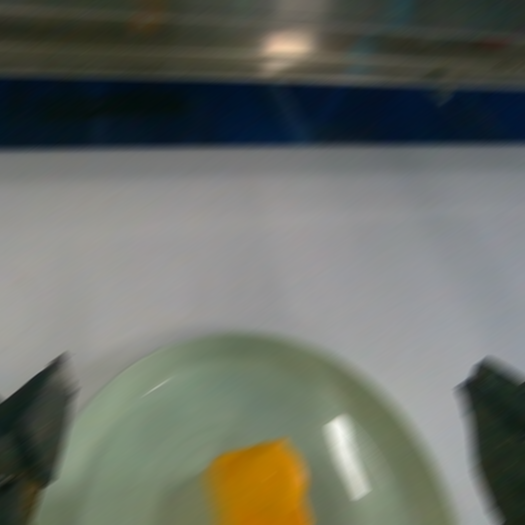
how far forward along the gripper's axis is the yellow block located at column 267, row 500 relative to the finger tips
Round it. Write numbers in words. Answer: three centimetres
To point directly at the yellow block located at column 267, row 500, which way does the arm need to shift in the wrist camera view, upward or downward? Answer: down
